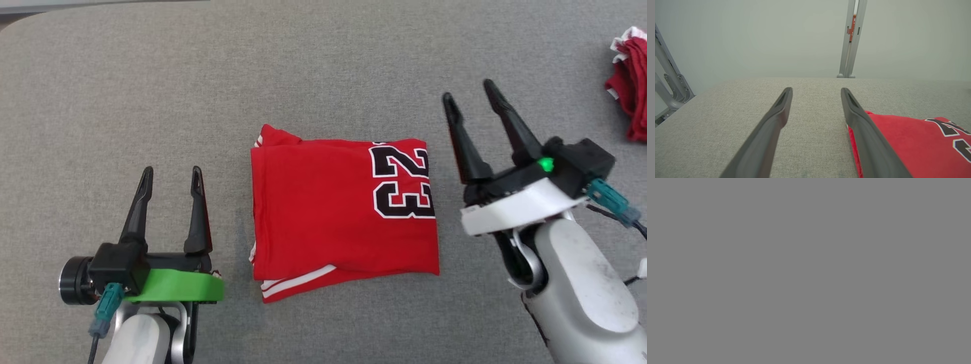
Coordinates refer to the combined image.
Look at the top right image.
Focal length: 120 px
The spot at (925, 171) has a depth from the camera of 13 centimetres.
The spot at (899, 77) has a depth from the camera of 73 centimetres.
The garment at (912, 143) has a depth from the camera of 16 centimetres.
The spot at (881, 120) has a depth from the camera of 18 centimetres.
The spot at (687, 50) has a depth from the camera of 64 centimetres.
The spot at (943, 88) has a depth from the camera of 37 centimetres.
